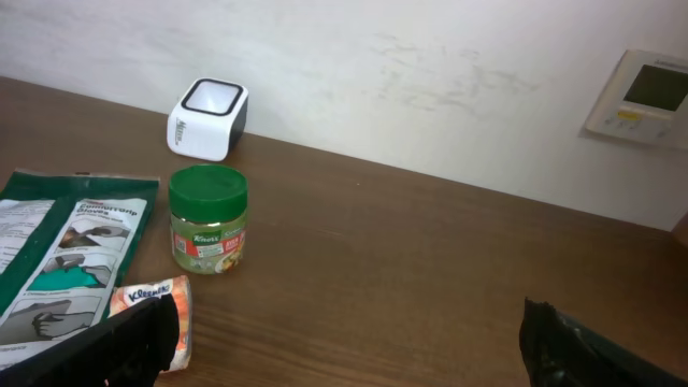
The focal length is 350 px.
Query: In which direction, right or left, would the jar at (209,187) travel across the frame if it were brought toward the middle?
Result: Right.
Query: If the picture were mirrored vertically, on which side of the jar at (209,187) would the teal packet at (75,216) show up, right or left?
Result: Left.
